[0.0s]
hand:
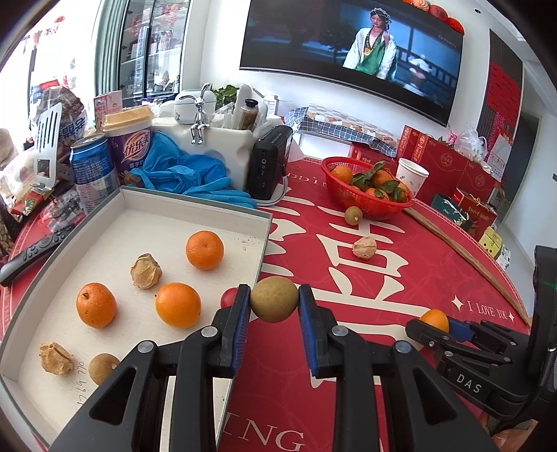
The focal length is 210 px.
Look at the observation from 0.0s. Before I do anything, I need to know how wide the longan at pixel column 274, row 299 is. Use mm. 25mm
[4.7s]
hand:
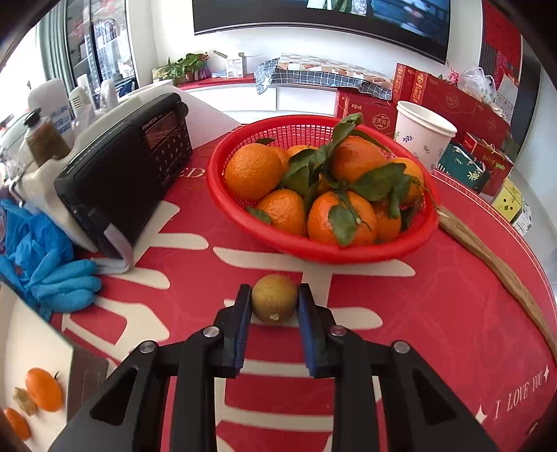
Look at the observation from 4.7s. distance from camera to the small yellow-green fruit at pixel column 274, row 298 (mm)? 103mm
